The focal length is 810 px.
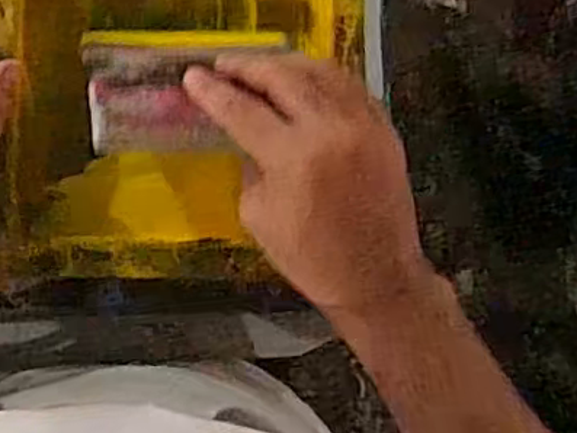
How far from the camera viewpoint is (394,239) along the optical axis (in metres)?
0.425

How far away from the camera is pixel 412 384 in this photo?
1.422 feet

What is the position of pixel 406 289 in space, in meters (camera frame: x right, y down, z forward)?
(0.057, 0.035, 0.430)

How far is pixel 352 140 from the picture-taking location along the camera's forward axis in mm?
403

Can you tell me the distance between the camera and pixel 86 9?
0.516 m

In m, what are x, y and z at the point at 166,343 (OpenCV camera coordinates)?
(-0.079, 0.081, 0.527)

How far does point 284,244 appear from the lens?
16.70 inches

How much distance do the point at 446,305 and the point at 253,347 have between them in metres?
0.154

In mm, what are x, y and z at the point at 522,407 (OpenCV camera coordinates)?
(110, 91, 436)

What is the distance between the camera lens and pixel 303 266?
426 millimetres

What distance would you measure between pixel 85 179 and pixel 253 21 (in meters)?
0.157

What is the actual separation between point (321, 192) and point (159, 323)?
174mm

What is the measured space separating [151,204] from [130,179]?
0.021 meters

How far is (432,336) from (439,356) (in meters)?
0.010

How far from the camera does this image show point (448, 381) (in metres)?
0.433

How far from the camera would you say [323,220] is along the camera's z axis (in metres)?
0.407

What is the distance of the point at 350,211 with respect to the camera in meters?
0.412

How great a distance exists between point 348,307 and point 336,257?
1.08 inches
